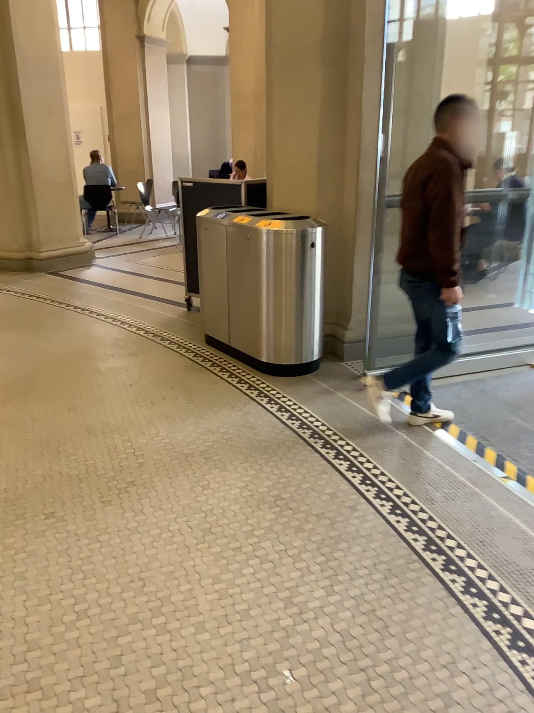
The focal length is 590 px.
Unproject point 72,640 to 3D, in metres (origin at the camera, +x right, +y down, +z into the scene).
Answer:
(-0.63, 0.91, 1.89)

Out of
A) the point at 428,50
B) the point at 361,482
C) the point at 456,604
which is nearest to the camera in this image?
the point at 456,604

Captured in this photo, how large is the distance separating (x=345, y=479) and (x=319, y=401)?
0.88m

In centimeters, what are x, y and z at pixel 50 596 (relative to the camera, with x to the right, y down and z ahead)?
(-76, 85, 208)

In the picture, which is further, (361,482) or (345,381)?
(345,381)

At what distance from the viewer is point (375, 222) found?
4035mm

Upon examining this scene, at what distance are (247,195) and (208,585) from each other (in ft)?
11.0

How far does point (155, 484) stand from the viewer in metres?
2.74

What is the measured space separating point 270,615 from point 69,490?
1.18 m

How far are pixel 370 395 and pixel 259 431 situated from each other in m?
0.81

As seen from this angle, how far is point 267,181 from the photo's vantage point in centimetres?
458

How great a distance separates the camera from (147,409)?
3.51m

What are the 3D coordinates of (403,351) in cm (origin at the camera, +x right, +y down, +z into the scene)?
(99, -3, 436)

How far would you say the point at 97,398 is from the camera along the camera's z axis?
3.66 metres

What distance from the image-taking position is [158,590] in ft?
6.90

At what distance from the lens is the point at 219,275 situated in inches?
162

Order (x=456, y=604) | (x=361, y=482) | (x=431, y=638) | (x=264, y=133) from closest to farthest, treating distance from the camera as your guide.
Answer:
1. (x=431, y=638)
2. (x=456, y=604)
3. (x=361, y=482)
4. (x=264, y=133)

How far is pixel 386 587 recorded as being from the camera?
211 centimetres

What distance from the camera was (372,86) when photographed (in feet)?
12.3

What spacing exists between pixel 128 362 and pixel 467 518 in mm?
2618

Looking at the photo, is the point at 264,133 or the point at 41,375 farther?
the point at 264,133

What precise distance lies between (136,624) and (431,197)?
2.18 metres
